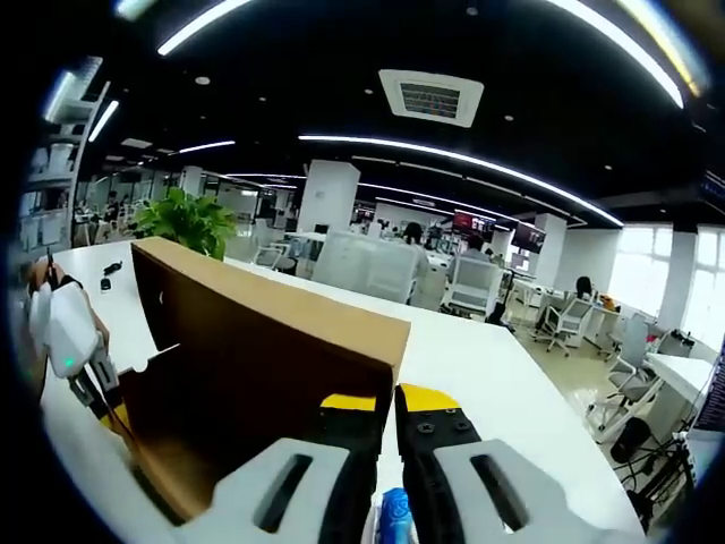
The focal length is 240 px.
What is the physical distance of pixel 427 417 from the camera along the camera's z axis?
7.6 centimetres

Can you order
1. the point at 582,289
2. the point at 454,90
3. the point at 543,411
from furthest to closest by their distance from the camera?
1. the point at 582,289
2. the point at 454,90
3. the point at 543,411

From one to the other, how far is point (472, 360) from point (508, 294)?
10.473 feet

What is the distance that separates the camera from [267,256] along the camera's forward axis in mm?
3019

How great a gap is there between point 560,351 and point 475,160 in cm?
345.2

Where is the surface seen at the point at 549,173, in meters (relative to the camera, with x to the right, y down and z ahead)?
(2.752, -1.664, 2.848)

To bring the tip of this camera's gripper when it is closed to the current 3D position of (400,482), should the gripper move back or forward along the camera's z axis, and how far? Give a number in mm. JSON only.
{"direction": "forward", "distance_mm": 95}

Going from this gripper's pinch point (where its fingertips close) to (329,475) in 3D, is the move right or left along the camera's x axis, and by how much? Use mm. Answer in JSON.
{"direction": "left", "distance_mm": 24}

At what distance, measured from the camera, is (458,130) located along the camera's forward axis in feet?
8.950

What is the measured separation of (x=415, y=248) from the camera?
1101 mm

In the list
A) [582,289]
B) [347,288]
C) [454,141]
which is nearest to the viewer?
[347,288]

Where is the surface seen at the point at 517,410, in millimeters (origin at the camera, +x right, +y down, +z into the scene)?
(295, 286, 389)

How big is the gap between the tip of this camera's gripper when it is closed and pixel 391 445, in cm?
25.0

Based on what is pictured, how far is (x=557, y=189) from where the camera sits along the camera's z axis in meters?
3.245

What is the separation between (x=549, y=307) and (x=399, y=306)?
3.235 meters

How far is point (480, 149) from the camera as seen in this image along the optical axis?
303.6 cm

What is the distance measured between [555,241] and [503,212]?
5.236 feet

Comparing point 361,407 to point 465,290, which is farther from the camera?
point 465,290

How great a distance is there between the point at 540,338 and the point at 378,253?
3.427 meters

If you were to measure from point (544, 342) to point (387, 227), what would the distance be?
3727 mm

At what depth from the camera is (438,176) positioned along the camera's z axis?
4.842 m

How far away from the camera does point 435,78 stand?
160.9cm

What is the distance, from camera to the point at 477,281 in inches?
96.04

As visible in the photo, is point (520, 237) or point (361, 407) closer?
point (361, 407)

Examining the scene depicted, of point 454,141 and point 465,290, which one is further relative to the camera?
point 454,141

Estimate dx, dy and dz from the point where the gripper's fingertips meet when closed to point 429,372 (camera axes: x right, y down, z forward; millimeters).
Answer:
(107, 167, 391)

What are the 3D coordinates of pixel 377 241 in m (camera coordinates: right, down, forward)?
(-0.006, -0.168, 1.130)
